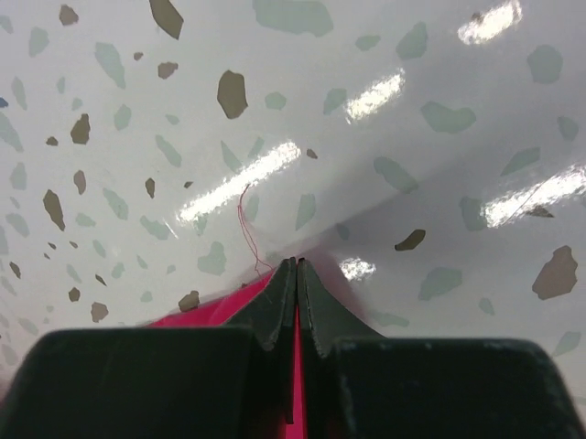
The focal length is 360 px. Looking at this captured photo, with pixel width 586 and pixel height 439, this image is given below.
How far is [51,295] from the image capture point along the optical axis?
0.796 ft

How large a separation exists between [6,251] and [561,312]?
1.045 feet

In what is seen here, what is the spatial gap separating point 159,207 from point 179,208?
12mm

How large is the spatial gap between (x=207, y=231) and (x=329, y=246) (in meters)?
0.06

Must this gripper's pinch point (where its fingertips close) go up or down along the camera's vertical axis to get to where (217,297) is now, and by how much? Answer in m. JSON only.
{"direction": "down", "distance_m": 0.021}

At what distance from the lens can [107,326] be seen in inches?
9.20

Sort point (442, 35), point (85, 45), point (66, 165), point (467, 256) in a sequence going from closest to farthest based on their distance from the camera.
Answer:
point (442, 35), point (467, 256), point (85, 45), point (66, 165)

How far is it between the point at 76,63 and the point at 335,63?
0.418ft

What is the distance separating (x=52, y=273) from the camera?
0.766ft

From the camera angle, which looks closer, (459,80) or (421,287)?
(459,80)

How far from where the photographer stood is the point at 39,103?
0.19 meters

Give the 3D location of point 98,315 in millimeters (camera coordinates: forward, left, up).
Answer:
(233, 132, -59)

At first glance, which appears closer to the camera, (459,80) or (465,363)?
(465,363)

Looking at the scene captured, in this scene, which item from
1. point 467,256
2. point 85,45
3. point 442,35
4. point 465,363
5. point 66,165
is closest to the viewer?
point 465,363

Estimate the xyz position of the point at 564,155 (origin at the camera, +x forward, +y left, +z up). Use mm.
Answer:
(119, -88, 23)

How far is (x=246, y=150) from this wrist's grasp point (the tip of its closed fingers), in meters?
0.06

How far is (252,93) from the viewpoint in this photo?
14.7 centimetres

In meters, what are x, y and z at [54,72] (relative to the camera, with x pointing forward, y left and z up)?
(0.177, 0.122, 0.076)

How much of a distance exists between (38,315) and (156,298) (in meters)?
0.12

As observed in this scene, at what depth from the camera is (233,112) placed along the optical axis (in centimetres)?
15.3

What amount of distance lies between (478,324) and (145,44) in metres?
0.19

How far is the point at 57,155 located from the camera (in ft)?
0.64

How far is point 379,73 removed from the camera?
0.424 feet

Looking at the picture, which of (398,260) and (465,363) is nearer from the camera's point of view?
(465,363)

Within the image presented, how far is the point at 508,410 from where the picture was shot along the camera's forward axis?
0.097 feet

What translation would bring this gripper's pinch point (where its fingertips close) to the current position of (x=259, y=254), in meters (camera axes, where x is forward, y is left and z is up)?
(0.025, 0.018, 0.004)

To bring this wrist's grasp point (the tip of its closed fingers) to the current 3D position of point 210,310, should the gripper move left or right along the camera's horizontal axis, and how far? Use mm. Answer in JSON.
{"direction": "left", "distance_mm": 47}
